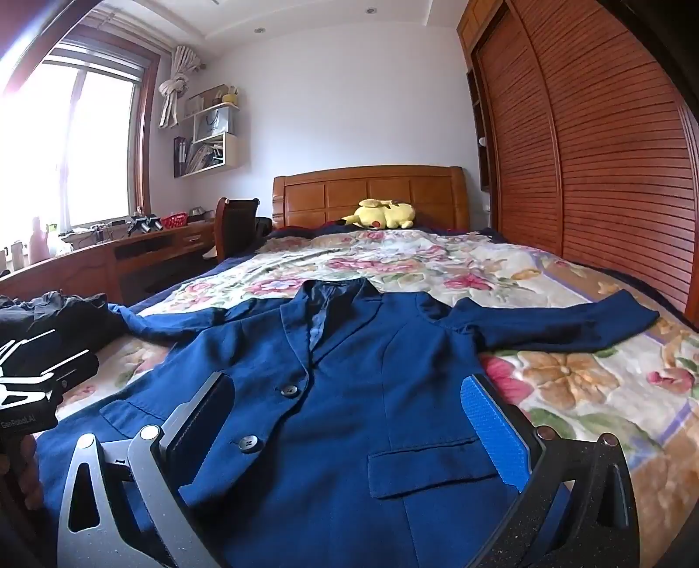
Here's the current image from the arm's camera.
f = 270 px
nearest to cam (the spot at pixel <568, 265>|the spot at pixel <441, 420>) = the spot at pixel <441, 420>
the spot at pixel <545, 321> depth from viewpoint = 313 millimeters
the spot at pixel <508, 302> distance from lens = 479 millimeters
